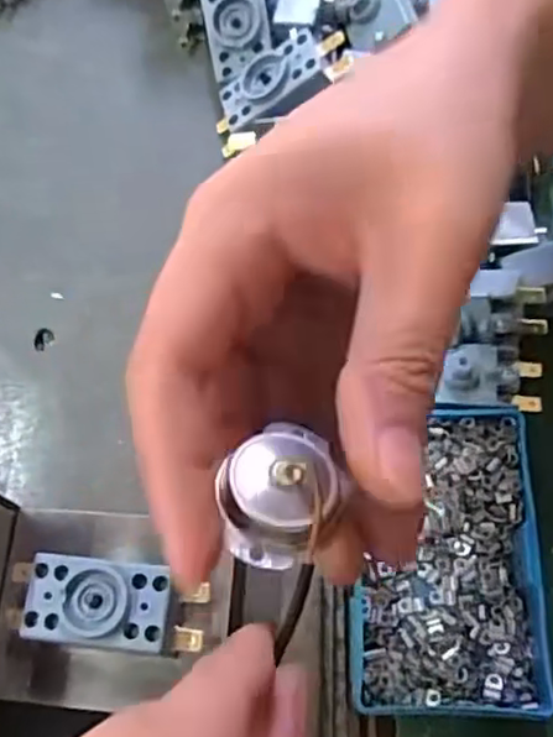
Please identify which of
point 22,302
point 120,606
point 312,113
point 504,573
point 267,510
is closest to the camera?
point 267,510

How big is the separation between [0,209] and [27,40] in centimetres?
10.3

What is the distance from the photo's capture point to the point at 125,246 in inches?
13.53

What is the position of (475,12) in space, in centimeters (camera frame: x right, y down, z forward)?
(4.9, -8.7, 20.1)

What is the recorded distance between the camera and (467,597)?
299mm

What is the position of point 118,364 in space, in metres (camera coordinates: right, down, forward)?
(-0.066, -0.002, 0.320)

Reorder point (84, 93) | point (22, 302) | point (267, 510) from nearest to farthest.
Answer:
point (267, 510)
point (22, 302)
point (84, 93)

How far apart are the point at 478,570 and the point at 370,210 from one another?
0.613 ft

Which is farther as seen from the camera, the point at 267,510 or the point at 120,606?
the point at 120,606

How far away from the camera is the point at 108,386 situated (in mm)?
317

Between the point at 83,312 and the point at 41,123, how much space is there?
10.5 centimetres

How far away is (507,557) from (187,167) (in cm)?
21.7

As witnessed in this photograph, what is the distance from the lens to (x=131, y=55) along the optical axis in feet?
1.272

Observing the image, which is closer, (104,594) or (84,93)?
(104,594)

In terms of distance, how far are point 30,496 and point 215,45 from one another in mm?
214

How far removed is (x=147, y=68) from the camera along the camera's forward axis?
384mm

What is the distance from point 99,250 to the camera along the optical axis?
0.345m

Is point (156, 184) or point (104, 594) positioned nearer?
point (104, 594)

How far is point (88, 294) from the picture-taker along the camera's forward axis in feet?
1.108

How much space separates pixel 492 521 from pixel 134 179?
0.707 feet

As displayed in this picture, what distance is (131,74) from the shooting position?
0.384m

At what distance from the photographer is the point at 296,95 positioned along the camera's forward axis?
0.331 meters

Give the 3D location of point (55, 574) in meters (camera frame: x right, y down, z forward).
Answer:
(-0.072, 0.067, 0.244)
